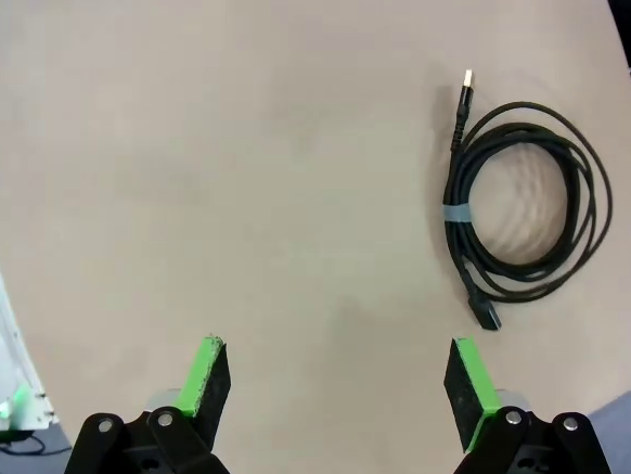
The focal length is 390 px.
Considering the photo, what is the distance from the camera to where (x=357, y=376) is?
28.6 cm

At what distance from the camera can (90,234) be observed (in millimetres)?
260

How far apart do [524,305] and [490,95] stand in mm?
169

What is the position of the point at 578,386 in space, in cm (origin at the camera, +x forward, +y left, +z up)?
(30.3, -25.8, -14.5)

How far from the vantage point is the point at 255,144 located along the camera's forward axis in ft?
0.85

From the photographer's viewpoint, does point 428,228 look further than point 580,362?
No

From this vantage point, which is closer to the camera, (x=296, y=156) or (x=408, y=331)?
(x=296, y=156)

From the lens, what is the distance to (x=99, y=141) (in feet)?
0.83

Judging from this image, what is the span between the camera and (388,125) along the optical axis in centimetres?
26.2

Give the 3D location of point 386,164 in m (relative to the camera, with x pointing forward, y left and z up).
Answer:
(0.266, -0.049, 0.051)

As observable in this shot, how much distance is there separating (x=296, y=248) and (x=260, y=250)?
25 mm

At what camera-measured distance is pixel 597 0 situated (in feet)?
0.83

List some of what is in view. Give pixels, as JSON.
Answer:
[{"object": "black coiled cable", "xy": [518, 203]}]

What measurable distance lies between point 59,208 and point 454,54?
12.61 inches

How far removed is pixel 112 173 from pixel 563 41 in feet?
1.24

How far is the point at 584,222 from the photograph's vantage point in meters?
0.25

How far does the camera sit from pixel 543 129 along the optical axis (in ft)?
0.84
